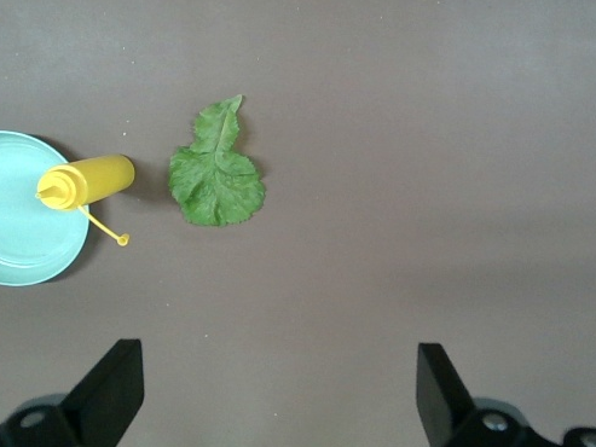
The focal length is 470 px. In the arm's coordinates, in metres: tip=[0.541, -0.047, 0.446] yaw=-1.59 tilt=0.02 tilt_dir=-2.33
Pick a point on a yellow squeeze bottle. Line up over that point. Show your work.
Yellow squeeze bottle: at (71, 186)
Going straight down, the gripper lands at: (299, 185)
Error right in the image ≈ -0.219 m
Error up in the image ≈ 0.024 m
Image right, in the arm's axes = (cos(yaw), sin(yaw)) = (cos(-1.59), sin(-1.59)) = (-0.019, -1.000)
Image up, in the arm's axes = (-sin(yaw), cos(yaw)) = (1.000, -0.019)
Move = error right × image right + error up × image up = -0.219 × (-0.019, -1.000) + 0.024 × (1.000, -0.019) = (0.028, 0.219) m
New position = tip + move = (0.541, -0.047) + (0.028, 0.219) = (0.569, 0.172) m
Length of the move = √(0.028² + 0.219²) = 0.221 m
Lined up to begin with (within 0.02 m)? 0.221 ≥ 0.02, so no
